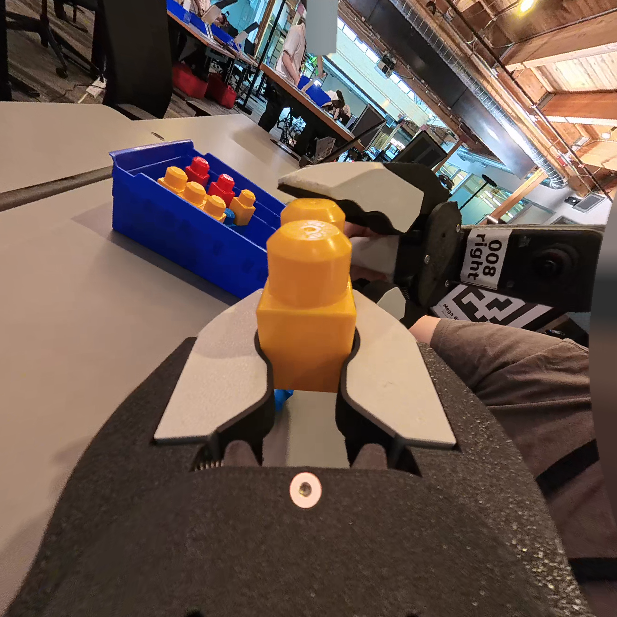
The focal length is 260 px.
Of the two, point (x=211, y=58) and point (x=469, y=451), the one nearest the camera is point (x=469, y=451).
The range offset of point (x=446, y=324) beyond point (x=361, y=344) is 13 inches.
The grey table at (x=67, y=334) is at a depth of 9 inches.
The distance between the lens and point (x=444, y=339) is 17 inches.
Point (x=122, y=109) lies at a distance from the grey table at (x=67, y=334) of about 39 inches.
Of the pair point (x=70, y=98) and point (x=122, y=109), the one farther out is point (x=70, y=98).
